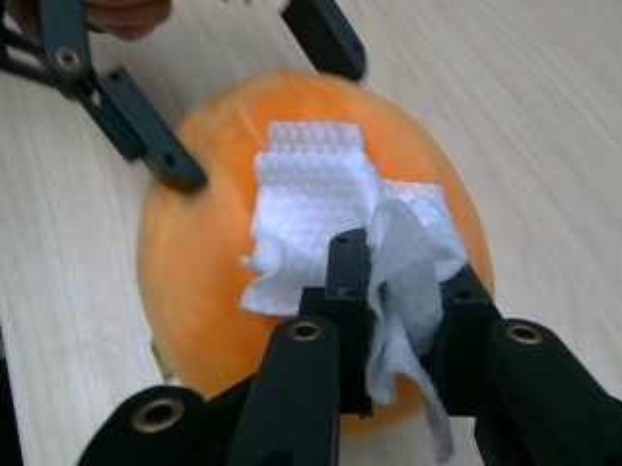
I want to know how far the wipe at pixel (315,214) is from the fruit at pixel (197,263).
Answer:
0.032 m
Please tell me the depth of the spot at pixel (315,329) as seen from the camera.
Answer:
0.070 m
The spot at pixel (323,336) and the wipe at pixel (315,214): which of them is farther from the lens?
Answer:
the wipe at pixel (315,214)
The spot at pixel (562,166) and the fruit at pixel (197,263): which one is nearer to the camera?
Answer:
the fruit at pixel (197,263)
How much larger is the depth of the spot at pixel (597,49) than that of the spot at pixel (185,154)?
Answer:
0.196 m
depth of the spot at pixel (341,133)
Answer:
0.114 m
